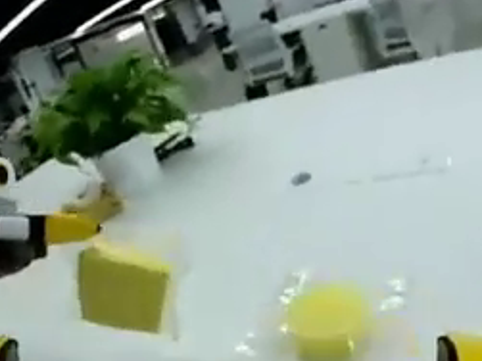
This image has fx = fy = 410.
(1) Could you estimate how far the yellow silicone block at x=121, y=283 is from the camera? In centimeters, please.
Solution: 34.4 cm
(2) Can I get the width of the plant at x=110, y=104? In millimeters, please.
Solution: 184 mm
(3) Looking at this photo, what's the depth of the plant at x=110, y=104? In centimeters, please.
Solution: 87.4 cm
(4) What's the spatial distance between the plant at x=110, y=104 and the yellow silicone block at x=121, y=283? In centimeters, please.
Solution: 60.5 cm
